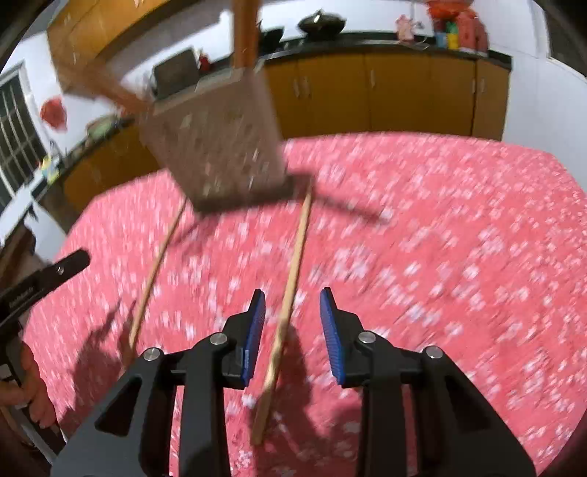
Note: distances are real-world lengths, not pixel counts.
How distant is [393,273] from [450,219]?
0.09 metres

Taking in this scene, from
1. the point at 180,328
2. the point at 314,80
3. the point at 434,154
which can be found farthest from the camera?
the point at 314,80

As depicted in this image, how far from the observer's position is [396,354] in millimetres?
67

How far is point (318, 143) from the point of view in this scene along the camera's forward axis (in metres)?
0.32

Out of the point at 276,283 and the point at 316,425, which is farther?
the point at 276,283

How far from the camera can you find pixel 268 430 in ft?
0.34

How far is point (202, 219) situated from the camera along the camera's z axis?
25.7cm

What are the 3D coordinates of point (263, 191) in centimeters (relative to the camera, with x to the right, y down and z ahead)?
(-3.1, -5.0, 23.9)

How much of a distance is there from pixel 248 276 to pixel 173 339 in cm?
8.8

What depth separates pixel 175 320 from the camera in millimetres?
170

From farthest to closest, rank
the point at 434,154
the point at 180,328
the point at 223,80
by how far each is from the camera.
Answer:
1. the point at 434,154
2. the point at 180,328
3. the point at 223,80

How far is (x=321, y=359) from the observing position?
0.13 meters

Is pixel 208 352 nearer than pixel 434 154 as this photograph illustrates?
Yes

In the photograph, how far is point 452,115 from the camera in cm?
104.8

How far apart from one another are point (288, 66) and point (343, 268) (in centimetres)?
123.3

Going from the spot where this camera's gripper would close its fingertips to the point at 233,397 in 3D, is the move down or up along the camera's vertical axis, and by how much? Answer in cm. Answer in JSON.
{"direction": "down", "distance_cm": 7.1}

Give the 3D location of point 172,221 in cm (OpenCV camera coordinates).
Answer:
(-16.1, -2.2, 27.1)

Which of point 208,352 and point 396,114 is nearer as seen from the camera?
point 208,352

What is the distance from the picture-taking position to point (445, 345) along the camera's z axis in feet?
0.37

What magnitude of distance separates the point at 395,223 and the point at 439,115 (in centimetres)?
144.7

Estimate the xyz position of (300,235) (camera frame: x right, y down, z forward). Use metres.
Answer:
(0.007, -0.003, 0.202)

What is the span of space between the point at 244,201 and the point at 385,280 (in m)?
0.17

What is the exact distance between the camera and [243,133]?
0.19 metres

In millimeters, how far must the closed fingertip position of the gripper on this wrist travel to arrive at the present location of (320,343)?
39

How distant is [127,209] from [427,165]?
0.49 metres

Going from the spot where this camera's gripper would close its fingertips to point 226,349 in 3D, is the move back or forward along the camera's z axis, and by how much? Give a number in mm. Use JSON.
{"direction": "back", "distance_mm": 56}

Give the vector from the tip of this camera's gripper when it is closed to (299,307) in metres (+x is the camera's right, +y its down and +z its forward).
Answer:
(0.004, 0.014, 0.031)
